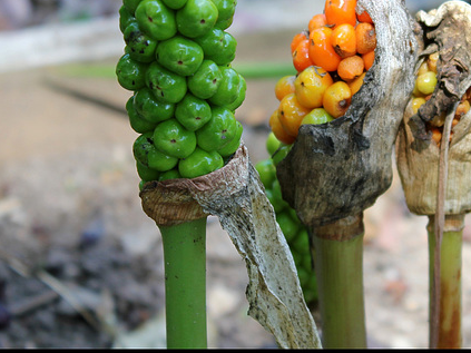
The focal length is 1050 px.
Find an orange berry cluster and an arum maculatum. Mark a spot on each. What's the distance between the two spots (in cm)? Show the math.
Orange berry cluster: at (324, 67), depth ≈ 25.5 cm
Arum maculatum: at (470, 155), depth ≈ 26.5 cm
Gap across the image ≈ 4.3 cm
Depth gap = 26.5 - 25.5 = 1.0 cm
Total distance = sqrt(gap across the image^2 + depth gap^2) = sqrt(4.3^2 + 1.0^2) = 4.4 cm
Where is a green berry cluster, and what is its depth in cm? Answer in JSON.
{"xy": [180, 65], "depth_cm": 22.8}
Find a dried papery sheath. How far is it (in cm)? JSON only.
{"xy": [366, 125], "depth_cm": 25.2}
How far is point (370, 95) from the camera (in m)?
0.25
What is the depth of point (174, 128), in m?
0.24
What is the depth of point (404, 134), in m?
0.27
